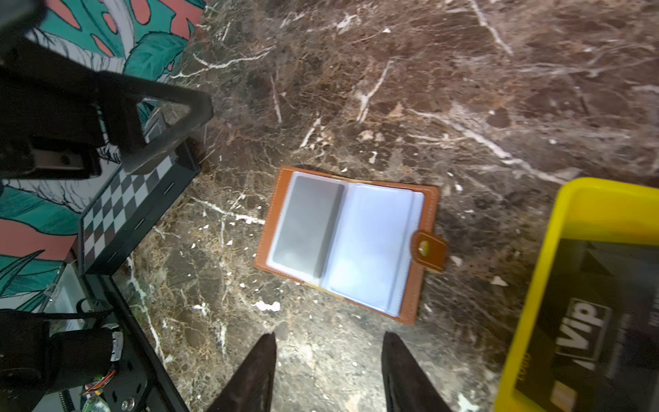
Which of these two is closer to the gripper's fingertips: the yellow tray seen at column 534, row 285 or the black Vip credit cards seen at column 588, row 321? The yellow tray.
is the gripper on target to within 2 cm relative to the tan leather card holder seen at column 347, row 242? No.
From where the camera sits, is the black Vip credit cards seen at column 588, row 321 closer or farther than the tan leather card holder seen at column 347, row 242? Closer.
